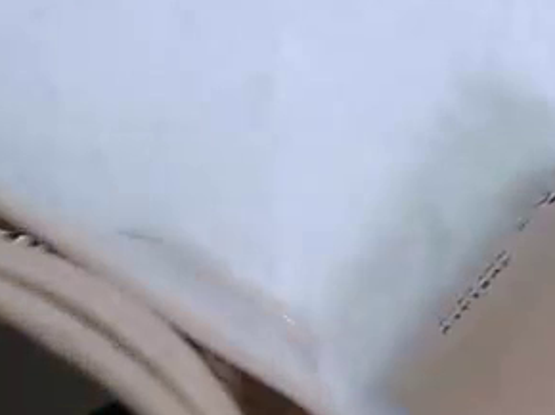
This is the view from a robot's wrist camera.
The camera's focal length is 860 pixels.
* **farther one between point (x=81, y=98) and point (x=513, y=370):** point (x=81, y=98)
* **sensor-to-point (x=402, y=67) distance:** 24 cm
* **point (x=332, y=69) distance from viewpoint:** 24 cm
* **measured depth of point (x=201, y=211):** 24 cm
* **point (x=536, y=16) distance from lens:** 24 cm
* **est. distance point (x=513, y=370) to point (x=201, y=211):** 10 cm
